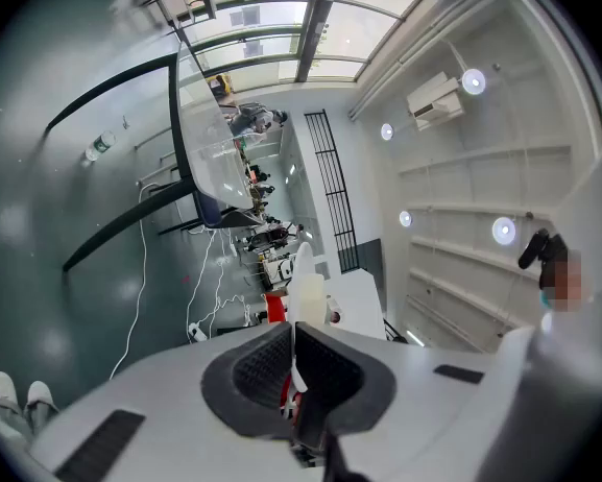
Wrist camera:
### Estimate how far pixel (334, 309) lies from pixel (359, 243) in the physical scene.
304.6 centimeters

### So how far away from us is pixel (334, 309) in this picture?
407.6 centimeters

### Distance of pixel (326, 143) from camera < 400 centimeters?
nope

